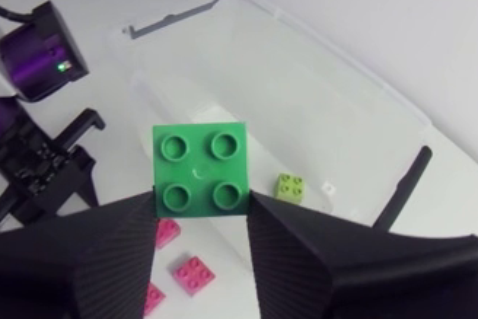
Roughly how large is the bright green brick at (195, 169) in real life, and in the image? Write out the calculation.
Actual size ≈ 2.9 cm
Opposite edges: (153, 171), (246, 168)
Size in the image = sqrt((246 - 153)^2 + (171 - 168)^2) = 93 px
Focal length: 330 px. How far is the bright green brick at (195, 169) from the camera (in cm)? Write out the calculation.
Distance = focal length * actual size / size in the image = 330 * 2.9 / 93 = 10.3 cm
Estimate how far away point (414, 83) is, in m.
0.518
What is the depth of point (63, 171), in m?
0.227
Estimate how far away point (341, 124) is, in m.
0.338
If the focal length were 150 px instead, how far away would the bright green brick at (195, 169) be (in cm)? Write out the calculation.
Distance = focal length * actual size / size in the image = 150 * 2.9 / 93 = 4.7 cm
